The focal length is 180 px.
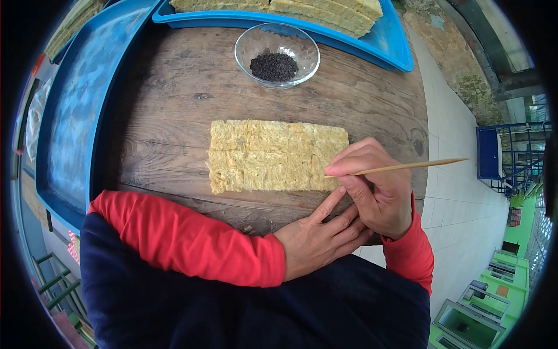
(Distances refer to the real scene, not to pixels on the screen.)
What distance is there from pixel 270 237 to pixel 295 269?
0.04 meters

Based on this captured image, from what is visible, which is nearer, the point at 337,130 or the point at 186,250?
the point at 186,250

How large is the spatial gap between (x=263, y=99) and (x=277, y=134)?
54mm

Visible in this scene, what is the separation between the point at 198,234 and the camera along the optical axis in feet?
0.49

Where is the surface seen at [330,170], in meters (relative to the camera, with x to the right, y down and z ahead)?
(0.039, -0.005, 0.146)

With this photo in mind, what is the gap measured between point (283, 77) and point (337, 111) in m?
0.08

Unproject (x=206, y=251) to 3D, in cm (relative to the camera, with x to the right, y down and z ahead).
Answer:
(-7.2, 6.9, 14.4)

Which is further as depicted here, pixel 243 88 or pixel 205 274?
pixel 243 88

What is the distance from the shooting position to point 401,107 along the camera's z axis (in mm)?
236

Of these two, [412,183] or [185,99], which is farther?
[412,183]

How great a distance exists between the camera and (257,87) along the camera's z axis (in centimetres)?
19.4

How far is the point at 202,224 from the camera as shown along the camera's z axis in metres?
0.16

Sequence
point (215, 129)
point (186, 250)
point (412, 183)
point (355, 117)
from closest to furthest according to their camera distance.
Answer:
point (186, 250) → point (215, 129) → point (355, 117) → point (412, 183)

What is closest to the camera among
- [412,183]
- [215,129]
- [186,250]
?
[186,250]

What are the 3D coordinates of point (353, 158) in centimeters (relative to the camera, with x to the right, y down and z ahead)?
(5.6, -1.5, 13.6)

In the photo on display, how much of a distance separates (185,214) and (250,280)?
93mm

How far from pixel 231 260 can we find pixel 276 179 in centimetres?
9.3

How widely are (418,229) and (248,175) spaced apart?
0.724ft

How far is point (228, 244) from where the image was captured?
0.16 metres

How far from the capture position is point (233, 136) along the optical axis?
16.9 centimetres

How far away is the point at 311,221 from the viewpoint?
0.19m

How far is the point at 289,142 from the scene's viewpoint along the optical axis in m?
0.18

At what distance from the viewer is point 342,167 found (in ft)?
0.45
